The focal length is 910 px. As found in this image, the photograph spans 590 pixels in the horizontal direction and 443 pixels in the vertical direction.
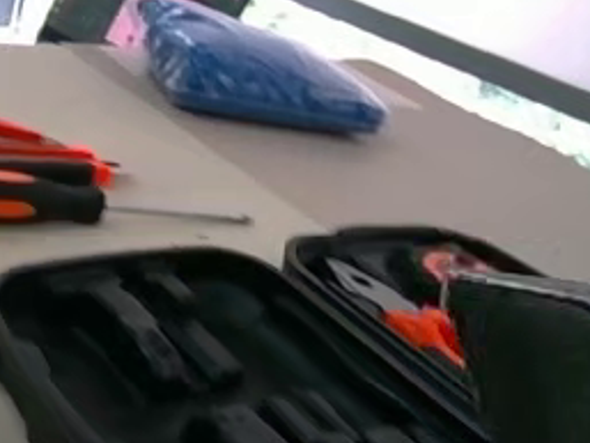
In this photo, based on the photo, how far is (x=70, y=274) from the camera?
0.332 meters

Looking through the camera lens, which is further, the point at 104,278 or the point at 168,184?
the point at 168,184

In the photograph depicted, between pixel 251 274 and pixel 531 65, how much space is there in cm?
70.0

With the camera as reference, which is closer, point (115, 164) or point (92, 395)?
point (92, 395)

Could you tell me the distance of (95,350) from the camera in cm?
31.8

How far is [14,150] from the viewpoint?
0.462 meters

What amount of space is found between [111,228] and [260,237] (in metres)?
0.083

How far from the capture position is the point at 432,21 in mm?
1072

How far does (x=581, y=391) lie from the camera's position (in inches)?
3.22

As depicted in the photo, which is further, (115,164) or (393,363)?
(115,164)

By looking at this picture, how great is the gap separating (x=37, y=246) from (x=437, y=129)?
46.0cm

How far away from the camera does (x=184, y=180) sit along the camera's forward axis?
0.526 m

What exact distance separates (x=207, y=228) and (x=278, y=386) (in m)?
0.159

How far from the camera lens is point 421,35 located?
41.77 inches

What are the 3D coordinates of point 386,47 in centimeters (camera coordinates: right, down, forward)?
(10.1, -19.9, 108.6)

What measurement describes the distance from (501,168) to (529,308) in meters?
0.661

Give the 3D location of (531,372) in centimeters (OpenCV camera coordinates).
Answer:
(2.2, 1.4, 9.0)

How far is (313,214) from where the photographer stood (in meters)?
0.534

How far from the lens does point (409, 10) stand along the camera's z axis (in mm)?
1087

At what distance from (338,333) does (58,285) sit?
0.109 meters

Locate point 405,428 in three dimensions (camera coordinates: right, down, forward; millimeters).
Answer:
(37, 70, 317)
